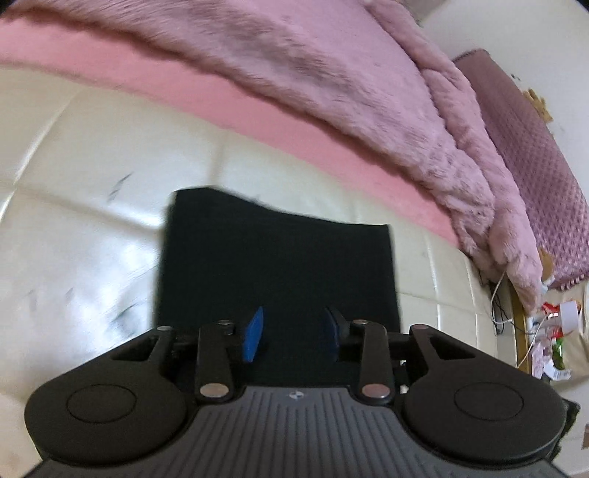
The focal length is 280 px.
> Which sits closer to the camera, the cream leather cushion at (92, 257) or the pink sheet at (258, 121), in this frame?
The cream leather cushion
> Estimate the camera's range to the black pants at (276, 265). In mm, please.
267 millimeters
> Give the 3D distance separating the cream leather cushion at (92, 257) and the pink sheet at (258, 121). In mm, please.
261 millimeters
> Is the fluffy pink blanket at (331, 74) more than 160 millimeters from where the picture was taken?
Yep
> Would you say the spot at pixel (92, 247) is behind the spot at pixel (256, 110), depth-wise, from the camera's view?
Nope
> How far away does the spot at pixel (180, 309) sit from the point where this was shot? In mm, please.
204 millimeters
